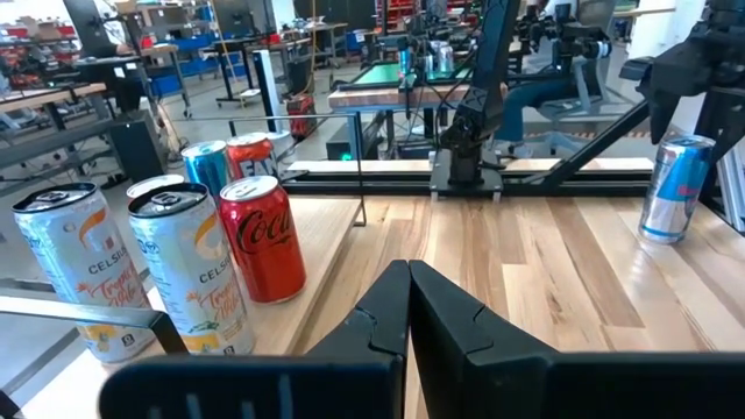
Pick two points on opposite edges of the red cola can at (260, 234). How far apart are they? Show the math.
True size: about 12.7 cm
Edges: (247, 178), (276, 301)
Size in the image = sqrt((276 - 247)^2 + (301 - 178)^2) = 126 px
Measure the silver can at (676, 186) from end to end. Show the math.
True size: about 13.8 cm
Edges: (662, 242), (689, 136)
Size in the image = sqrt((689 - 662)^2 + (242 - 136)^2) = 109 px
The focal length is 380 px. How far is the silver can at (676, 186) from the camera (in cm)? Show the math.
Distance from the camera = focal length * true size / size in the image = 380 * 13.8 / 109 = 48.1 cm
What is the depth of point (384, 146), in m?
2.92
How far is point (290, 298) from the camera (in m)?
0.40
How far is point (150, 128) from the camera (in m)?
3.39
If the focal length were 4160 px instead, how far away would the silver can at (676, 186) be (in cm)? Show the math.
Distance from the camera = focal length * true size / size in the image = 4160 * 13.8 / 109 = 526.7 cm
